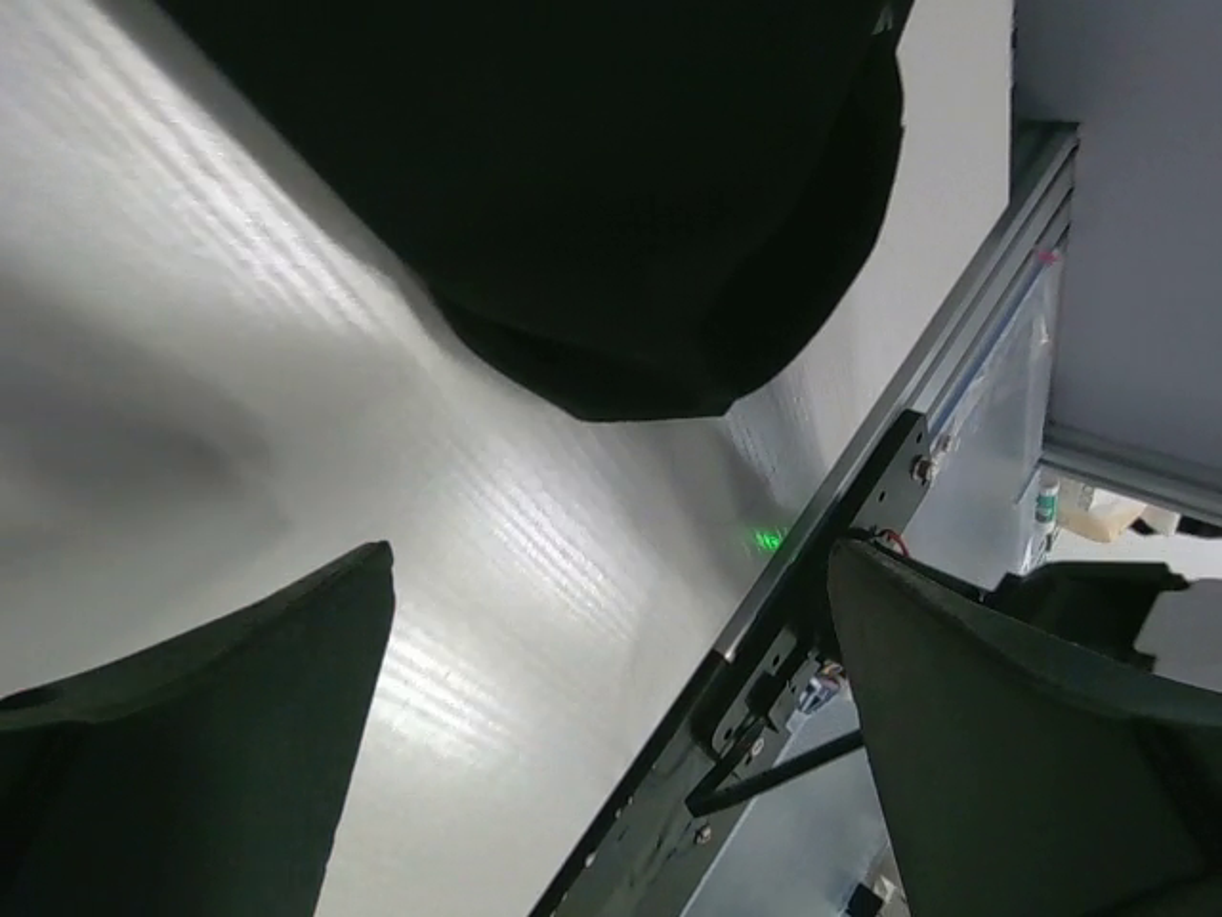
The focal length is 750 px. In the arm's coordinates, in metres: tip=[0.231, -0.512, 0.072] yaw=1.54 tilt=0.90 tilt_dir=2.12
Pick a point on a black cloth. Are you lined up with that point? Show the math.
Black cloth: at (634, 191)
Where the gripper would land if it went straight down: (444, 471)
Offset right in the picture ≈ 0.035 m
Offset up in the picture ≈ 0.064 m
Picture right, in the arm's axes = (cos(yaw), sin(yaw)) = (cos(1.54), sin(1.54)) = (0.031, 1.000)
Picture up, in the arm's axes = (-sin(yaw), cos(yaw)) = (-1.000, 0.031)
Move = offset right × picture right + offset up × picture up = 0.035 × (0.031, 1.000) + 0.064 × (-1.000, 0.031) = (-0.063, 0.037) m
New position = tip + move = (0.231, -0.512) + (-0.063, 0.037) = (0.168, -0.475) m
Length of the move = √((-0.063)² + 0.037²) = 0.073 m
Lined up (within 0.02 m)? 0.073 ≥ 0.02, so no
